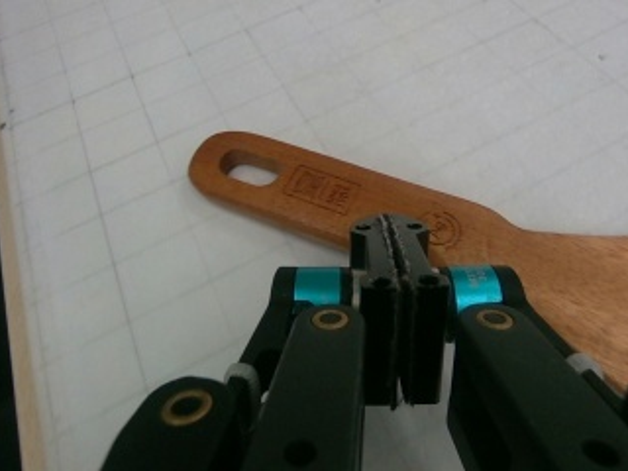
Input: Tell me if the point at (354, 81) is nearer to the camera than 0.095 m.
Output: nope
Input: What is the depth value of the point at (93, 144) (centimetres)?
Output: roughly 15.4 cm
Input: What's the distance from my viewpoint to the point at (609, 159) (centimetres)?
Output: roughly 12.1 cm
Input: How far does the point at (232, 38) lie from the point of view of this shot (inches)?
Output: roughly 6.8 in
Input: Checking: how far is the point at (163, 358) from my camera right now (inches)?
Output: roughly 4.4 in
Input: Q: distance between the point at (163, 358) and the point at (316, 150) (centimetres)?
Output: roughly 7.6 cm
